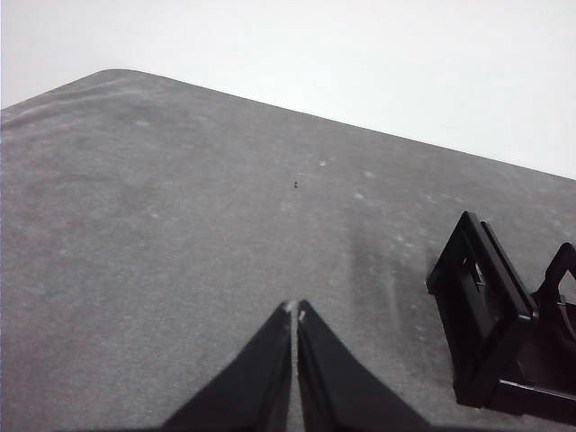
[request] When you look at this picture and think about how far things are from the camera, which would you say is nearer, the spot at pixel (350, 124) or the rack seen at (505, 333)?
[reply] the rack seen at (505, 333)
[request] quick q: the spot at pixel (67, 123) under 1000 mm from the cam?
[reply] yes
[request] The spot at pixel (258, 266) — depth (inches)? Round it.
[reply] 13 in
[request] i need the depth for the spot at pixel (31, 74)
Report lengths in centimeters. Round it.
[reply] 72 cm
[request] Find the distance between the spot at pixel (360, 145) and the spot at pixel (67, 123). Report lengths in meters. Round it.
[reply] 0.40 m
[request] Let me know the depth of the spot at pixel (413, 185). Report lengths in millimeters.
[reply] 544 mm
